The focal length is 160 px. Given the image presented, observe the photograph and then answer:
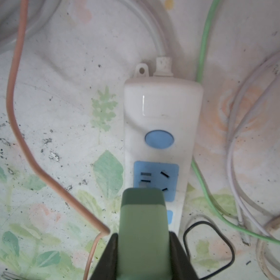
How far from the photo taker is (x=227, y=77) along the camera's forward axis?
12.2 centimetres

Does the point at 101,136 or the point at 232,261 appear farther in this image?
the point at 232,261

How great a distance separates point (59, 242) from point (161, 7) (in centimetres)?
25.6

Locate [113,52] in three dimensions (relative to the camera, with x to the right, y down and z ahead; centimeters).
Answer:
(-1.9, -6.0, 12.4)

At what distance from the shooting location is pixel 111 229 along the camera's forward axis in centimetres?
18.9

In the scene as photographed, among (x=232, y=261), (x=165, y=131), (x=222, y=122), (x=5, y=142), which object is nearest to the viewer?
(x=165, y=131)

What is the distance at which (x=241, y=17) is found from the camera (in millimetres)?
109

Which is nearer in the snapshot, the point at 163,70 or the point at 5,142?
the point at 163,70

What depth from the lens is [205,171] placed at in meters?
0.150

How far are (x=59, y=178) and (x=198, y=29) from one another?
0.571ft

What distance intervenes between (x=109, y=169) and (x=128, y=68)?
0.286 ft

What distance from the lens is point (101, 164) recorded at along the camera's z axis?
15.9cm

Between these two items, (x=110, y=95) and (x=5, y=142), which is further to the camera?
(x=5, y=142)

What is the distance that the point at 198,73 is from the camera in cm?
12.2

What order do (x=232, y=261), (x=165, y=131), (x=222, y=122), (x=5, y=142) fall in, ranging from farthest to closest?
(x=232, y=261) > (x=5, y=142) > (x=222, y=122) > (x=165, y=131)

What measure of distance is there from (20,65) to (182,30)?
12.6 cm

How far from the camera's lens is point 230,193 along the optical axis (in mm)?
156

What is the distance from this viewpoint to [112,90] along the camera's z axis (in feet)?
0.437

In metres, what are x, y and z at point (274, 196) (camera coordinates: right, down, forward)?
(0.131, 0.051, 0.152)

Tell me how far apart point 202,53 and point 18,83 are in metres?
0.147

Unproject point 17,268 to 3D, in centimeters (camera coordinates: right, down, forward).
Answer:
(-18.3, 18.0, 23.8)

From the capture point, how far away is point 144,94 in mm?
104

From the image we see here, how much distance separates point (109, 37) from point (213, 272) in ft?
0.834
